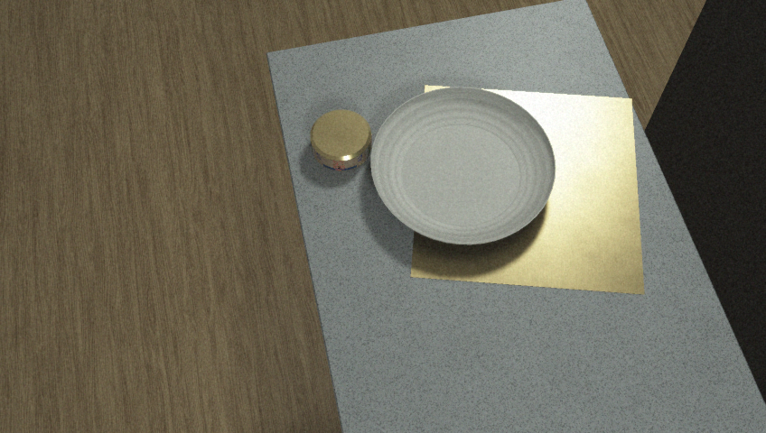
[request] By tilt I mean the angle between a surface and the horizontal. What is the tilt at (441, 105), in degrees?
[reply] 34 deg
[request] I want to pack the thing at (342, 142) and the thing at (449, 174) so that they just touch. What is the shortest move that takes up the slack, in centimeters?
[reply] 0.7 cm
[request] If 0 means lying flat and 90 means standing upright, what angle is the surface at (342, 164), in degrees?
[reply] 89 deg
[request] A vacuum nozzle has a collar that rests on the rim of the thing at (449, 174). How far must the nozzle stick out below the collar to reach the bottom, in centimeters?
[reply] 3.2 cm
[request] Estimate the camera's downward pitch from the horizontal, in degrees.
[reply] 62 deg
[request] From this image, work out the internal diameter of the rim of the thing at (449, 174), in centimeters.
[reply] 24.7 cm
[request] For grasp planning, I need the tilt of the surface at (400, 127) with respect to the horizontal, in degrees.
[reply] 33 deg
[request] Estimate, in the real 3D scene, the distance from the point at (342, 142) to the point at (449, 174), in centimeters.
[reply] 15.4 cm
